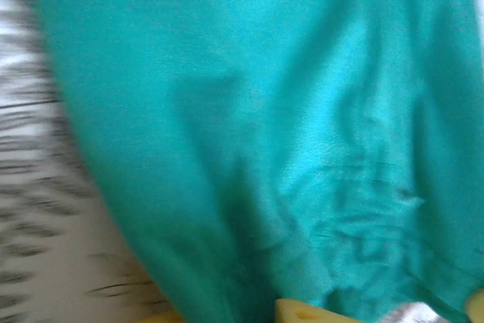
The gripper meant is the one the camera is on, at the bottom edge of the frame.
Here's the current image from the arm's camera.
The z-distance from the camera to the teal cloth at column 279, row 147 is 10.2 cm.
With respect to the gripper tips, the lateral displacement of the teal cloth is 1.1 cm to the right.
